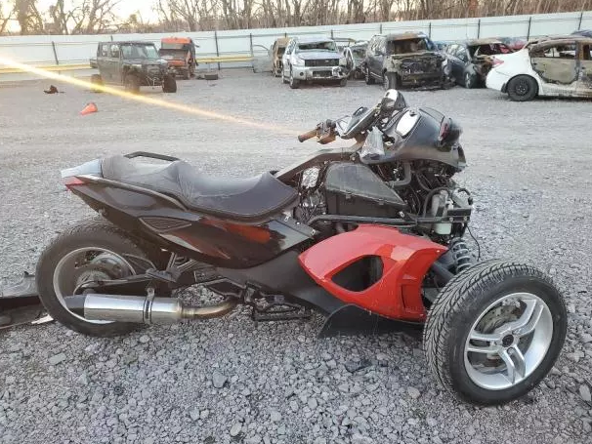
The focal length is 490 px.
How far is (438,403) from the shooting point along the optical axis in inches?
102

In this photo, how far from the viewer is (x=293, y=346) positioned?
3087 mm

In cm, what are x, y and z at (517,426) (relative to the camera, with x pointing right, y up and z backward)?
(110, -102, -242)

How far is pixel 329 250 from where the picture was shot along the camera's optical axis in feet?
8.56

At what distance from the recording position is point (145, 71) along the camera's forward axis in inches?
650

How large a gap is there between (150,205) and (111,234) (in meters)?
0.43

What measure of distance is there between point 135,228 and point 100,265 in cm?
44

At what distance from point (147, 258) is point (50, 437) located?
1.07m

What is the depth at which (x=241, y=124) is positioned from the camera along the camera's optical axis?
10.8 meters

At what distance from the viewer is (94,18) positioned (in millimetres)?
42406

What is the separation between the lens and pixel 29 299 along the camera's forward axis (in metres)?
3.41

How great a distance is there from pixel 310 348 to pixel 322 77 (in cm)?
1515

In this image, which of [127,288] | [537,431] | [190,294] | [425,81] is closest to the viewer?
[537,431]

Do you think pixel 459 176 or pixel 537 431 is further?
pixel 459 176

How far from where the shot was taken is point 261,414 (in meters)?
2.58

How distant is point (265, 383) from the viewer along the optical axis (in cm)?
279

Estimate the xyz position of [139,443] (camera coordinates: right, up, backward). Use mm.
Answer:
(-767, -1085, -2406)

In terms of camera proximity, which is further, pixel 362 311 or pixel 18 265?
pixel 18 265

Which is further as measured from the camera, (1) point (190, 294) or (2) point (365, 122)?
(1) point (190, 294)

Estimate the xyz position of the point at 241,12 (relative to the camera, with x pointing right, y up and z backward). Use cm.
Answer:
(-466, 1808, -4212)

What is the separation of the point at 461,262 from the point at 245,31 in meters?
29.6

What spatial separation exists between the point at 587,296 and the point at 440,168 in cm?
171

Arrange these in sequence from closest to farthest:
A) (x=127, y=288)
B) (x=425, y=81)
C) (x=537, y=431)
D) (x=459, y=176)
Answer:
(x=537, y=431), (x=127, y=288), (x=459, y=176), (x=425, y=81)
